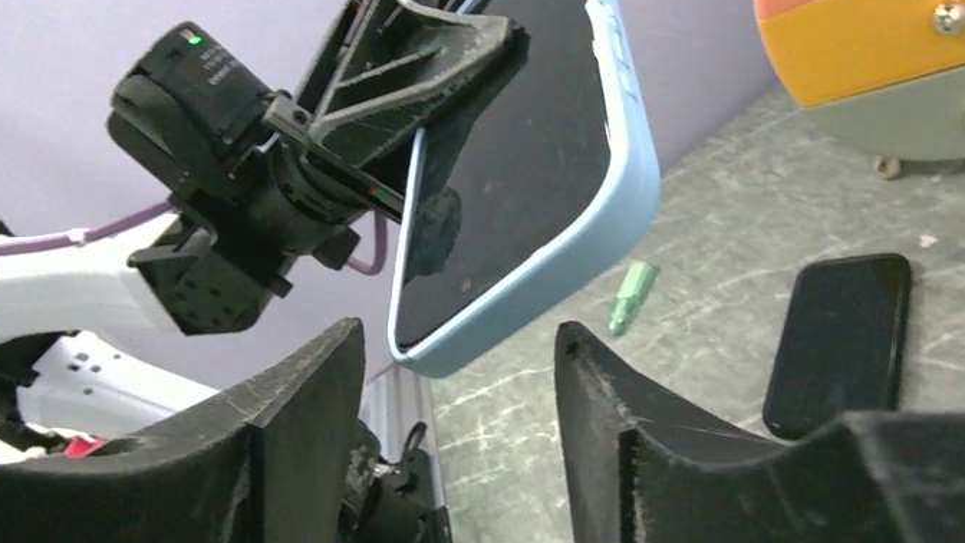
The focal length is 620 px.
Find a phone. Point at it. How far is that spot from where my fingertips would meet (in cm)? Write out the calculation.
Where the fingertips would meet: at (461, 333), depth ≈ 14.9 cm
Phone: at (835, 375), depth ≈ 40.0 cm
Forward = object depth - fingertip depth = 40.0 - 14.9 = 25.1 cm
Right of the fingertips ≈ 23.2 cm
Down from the fingertips ≈ 6.0 cm
Straight-line distance = √(forward² + right² + down²) = √(25.1² + 23.2² + 6.0²) = 34.7 cm
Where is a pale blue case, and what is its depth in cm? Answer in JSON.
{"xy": [598, 239], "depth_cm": 10.8}
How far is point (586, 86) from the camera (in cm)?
12.9
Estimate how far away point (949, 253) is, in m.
0.42
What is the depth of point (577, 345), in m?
0.12
